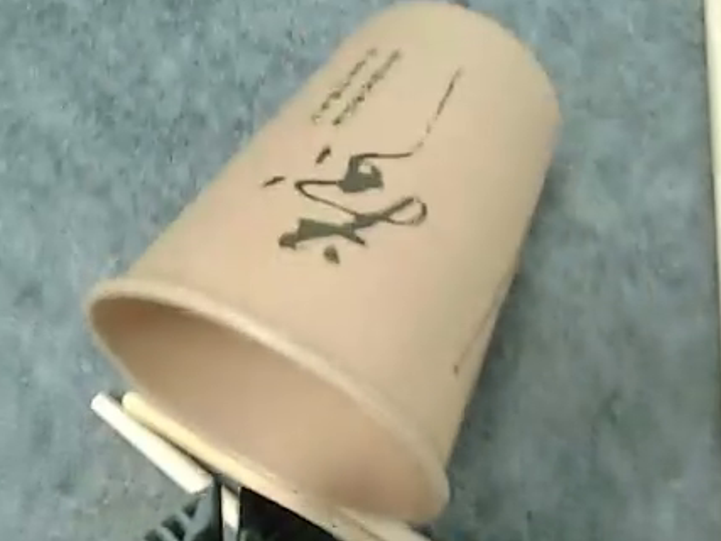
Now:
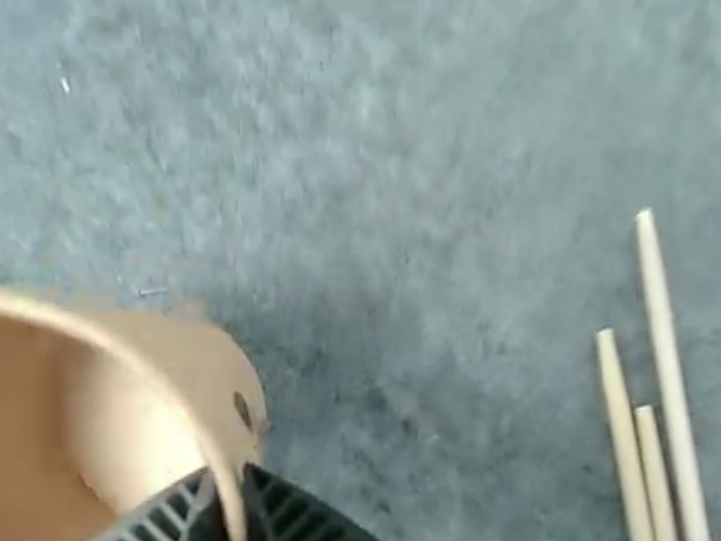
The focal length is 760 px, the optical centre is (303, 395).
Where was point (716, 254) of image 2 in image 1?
out of view
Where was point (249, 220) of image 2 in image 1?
out of view
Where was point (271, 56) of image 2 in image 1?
out of view
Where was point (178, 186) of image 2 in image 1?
out of view
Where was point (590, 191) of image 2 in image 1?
out of view
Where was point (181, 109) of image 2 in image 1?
out of view
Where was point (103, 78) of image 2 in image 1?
out of view
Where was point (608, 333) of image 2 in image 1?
out of view
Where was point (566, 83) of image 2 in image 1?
out of view
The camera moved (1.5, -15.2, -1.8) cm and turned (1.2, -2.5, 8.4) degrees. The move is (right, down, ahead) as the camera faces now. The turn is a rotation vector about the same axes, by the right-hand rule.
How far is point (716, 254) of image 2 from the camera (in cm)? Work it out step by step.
Same point in image 1: out of view, so can't triangulate
Depth: about 23.8 cm
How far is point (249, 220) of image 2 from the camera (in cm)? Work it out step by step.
Same point in image 1: out of view, so can't triangulate
Depth: about 23.1 cm
